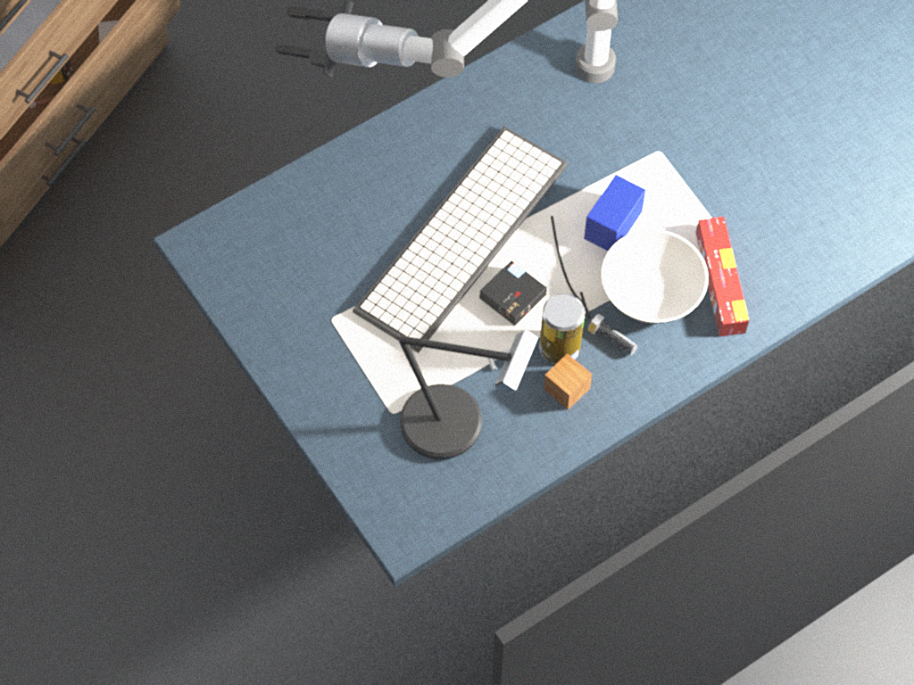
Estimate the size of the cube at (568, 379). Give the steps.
True span ≈ 6.6 cm
Opposite edges: (553, 395), (582, 366)
Apparent span = √((582 − 553)² + (395 − 366)²) = 41 px
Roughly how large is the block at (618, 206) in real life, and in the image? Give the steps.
True span ≈ 11.6 cm
Opposite edges: (594, 243), (634, 184)
Apparent span = √((634 − 594)² + (243 − 184)²) = 71 px
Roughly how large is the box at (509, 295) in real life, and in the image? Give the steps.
True span ≈ 8.4 cm
Opposite edges: (495, 310), (531, 275)
Apparent span = √((531 − 495)² + (310 − 275)²) = 50 px
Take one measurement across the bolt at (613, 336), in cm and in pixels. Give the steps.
True span ≈ 8.4 cm
Opposite edges: (591, 320), (633, 351)
Apparent span = √((633 − 591)² + (351 − 320)²) = 52 px
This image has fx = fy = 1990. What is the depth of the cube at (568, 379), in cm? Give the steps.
Depth = focal length × true span ÷ apparent span = 1990 × 6.6 ÷ 41 = 320.3 cm
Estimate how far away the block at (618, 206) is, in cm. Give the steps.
Depth = focal length × true span ÷ apparent span = 1990 × 11.6 ÷ 71 = 325.1 cm
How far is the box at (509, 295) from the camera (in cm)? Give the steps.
Depth = focal length × true span ÷ apparent span = 1990 × 8.4 ÷ 50 = 334.3 cm
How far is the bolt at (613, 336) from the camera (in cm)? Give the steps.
Depth = focal length × true span ÷ apparent span = 1990 × 8.4 ÷ 52 = 321.5 cm
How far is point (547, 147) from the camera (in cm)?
337.1
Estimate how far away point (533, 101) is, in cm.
341.6
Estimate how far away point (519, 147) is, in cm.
335.3
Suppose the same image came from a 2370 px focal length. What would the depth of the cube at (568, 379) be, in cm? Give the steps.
Depth = focal length × true span ÷ apparent span = 2370 × 6.6 ÷ 41 = 381.5 cm
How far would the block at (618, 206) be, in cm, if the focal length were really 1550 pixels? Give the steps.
Depth = focal length × true span ÷ apparent span = 1550 × 11.6 ÷ 71 = 253.2 cm
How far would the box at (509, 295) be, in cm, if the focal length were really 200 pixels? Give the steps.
Depth = focal length × true span ÷ apparent span = 200 × 8.4 ÷ 50 = 33.6 cm
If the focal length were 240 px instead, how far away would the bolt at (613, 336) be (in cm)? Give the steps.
Depth = focal length × true span ÷ apparent span = 240 × 8.4 ÷ 52 = 38.8 cm
